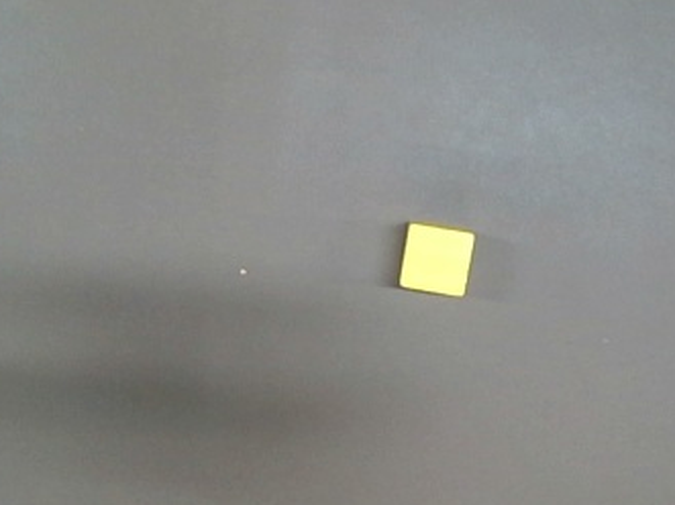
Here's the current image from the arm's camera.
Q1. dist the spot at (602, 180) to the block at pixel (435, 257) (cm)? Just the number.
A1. 15.5

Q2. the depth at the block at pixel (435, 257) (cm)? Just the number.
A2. 59.5

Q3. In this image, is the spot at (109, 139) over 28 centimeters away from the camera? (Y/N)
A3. Y

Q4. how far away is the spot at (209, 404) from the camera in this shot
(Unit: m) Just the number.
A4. 0.670

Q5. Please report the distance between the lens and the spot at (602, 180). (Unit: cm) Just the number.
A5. 62.5

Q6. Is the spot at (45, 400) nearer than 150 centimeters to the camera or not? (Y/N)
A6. Y

